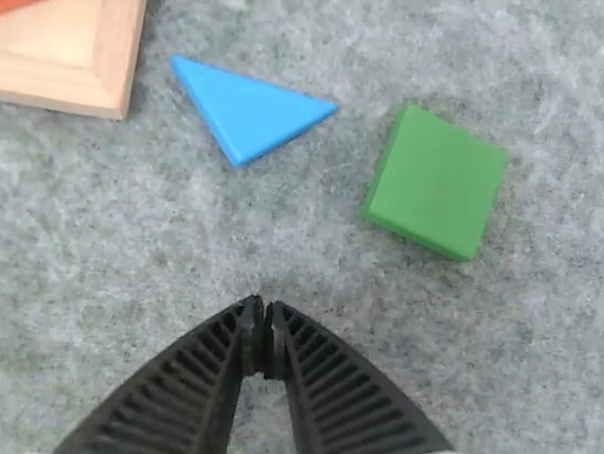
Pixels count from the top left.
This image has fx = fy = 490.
1. How far does the point at <460, 15> sit from the point at <2, 134>?
A) 14.2 cm
B) 23.8 cm
C) 39.9 cm
A) 14.2 cm
2. Based on this photo, what's the distance between the point at <189, 131> and the blue triangle @ <249, 114>?
1.9 cm
3. Determine whether the blue triangle @ <249, 114> is located at a distance greater than 18 cm from the camera.
A) No
B) Yes
A) No
4. Not the pixel distance, the real one: how far is the green square @ <437, 181> from the point at <108, 54>?
A) 4.4 cm
B) 45.5 cm
C) 9.6 cm
D) 20.9 cm
C) 9.6 cm
5. How far would I have to move to get from the point at <347, 255> to the point at <145, 420> in a straight line?
A) 7.7 cm
B) 5.1 cm
A) 7.7 cm
6. The point at <108, 54> — depth?
A) 1.3 cm
B) 6.1 cm
C) 2.8 cm
D) 13.0 cm
D) 13.0 cm
7. Is the point at <460, 15> at less than 34 cm from the camera?
A) Yes
B) No
A) Yes
8. What's the distance from my viewpoint to the green square @ <437, 181>?
A) 21.5 cm
B) 14.3 cm
B) 14.3 cm
